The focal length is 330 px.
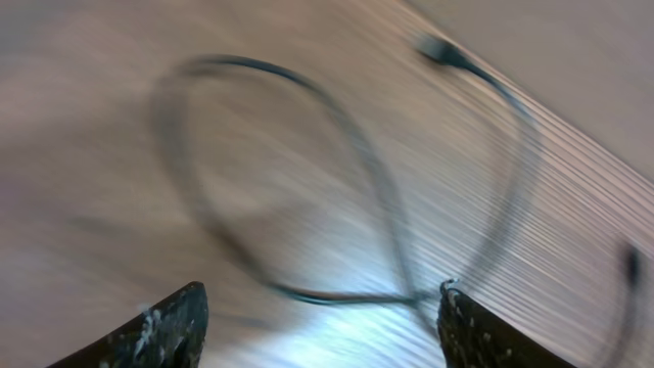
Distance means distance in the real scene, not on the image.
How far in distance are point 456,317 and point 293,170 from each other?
158 mm

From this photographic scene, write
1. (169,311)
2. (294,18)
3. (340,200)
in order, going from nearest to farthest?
1. (169,311)
2. (340,200)
3. (294,18)

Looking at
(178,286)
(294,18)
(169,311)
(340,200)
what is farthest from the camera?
(294,18)

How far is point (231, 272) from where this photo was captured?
20.4 cm

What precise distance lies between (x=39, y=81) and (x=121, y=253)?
0.390 feet

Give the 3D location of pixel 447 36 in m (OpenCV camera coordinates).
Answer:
(0.099, -0.124, 0.275)

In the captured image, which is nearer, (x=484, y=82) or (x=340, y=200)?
(x=340, y=200)

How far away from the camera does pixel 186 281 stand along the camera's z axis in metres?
0.197

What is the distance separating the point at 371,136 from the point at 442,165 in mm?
59

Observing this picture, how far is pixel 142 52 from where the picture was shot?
220mm

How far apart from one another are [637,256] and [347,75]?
0.917ft

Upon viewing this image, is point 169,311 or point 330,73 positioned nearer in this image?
point 169,311

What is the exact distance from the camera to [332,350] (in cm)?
20.7

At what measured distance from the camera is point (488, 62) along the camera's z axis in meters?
0.276

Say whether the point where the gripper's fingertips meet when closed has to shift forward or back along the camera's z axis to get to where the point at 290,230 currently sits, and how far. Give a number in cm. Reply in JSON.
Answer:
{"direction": "forward", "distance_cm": 12.1}

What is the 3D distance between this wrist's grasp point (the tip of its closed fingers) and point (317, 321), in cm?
12.5

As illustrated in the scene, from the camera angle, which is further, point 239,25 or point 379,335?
point 239,25

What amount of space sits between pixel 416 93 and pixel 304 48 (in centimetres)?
9.3

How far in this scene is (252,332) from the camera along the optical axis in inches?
7.84

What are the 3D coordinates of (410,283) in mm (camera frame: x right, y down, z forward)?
(56, 68, 226)

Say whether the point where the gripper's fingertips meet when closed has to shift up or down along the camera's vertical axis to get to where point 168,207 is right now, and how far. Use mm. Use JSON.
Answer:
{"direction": "up", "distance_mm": 20}

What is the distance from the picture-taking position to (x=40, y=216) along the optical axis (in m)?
0.188

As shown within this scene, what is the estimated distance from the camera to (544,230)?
10.14 inches

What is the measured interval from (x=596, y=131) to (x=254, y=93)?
0.920 feet

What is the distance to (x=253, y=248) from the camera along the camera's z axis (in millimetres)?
209

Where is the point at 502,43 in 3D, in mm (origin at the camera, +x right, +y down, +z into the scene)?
(139, -113, 263)

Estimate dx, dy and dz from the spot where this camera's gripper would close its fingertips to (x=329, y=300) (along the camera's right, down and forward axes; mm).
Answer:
(2, 40, 118)
